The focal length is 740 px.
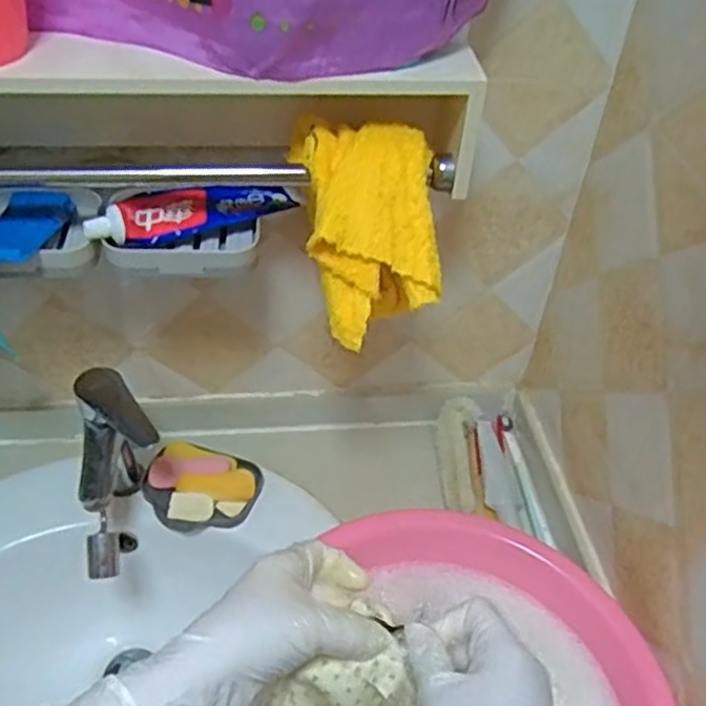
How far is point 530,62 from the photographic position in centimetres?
62.2

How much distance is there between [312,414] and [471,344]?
20.6cm

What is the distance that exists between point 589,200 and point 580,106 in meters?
0.09

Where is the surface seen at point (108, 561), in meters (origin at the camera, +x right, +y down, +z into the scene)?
(-0.219, 0.187, 0.661)

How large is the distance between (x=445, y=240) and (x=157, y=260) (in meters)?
0.29

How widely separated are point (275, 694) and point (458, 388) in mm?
548

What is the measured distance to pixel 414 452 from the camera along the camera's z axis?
2.871ft

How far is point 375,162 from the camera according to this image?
545mm

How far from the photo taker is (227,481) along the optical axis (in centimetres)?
77.9

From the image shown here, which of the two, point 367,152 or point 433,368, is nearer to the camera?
point 367,152

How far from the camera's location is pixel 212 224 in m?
0.62

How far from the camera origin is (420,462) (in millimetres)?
865

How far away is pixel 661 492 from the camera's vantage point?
0.59 metres

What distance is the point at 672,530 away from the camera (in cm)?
58.2

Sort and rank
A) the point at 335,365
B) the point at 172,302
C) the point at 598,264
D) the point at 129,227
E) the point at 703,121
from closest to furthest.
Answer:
1. the point at 703,121
2. the point at 129,227
3. the point at 598,264
4. the point at 172,302
5. the point at 335,365

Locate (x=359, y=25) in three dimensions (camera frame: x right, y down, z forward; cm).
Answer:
(0.5, -21.8, 49.1)

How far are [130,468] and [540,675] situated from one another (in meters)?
0.53

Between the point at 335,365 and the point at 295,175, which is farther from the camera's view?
the point at 335,365

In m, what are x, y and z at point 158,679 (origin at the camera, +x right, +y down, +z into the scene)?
(-0.088, 0.148, 0.334)

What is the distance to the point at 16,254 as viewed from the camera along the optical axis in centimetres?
55.5

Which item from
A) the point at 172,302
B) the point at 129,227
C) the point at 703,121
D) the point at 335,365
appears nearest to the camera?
the point at 703,121

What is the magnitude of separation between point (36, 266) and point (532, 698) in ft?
1.54

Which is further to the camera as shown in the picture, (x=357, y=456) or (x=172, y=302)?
(x=357, y=456)
